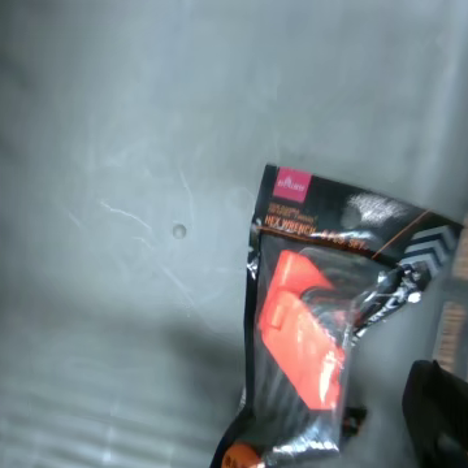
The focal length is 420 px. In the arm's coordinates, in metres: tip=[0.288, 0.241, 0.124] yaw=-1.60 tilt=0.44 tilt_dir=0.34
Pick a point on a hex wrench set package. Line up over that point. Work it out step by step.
Hex wrench set package: pixel (351, 248)
Going straight down, the gripper lands at: (230, 295)
Offset right in the image ~ 0.053 m
Offset up in the image ~ 0.025 m
Image right, in the arm's axes = (cos(yaw), sin(yaw)) = (cos(-1.60), sin(-1.60)) = (-0.029, -1.000)
Image up, in the arm's axes = (-sin(yaw), cos(yaw)) = (1.000, -0.029)
Move = offset right * image right + offset up * image up = 0.053 * (-0.029, -1.000) + 0.025 * (1.000, -0.029) = (0.023, -0.054) m
Target = tip + move = (0.288, 0.241) + (0.023, -0.054) = (0.311, 0.187) m
Length of the move = sqrt(0.023**2 + (-0.054)**2) = 0.059 m
Lined up already (within 0.02 m)? 0.059 >= 0.02, so no
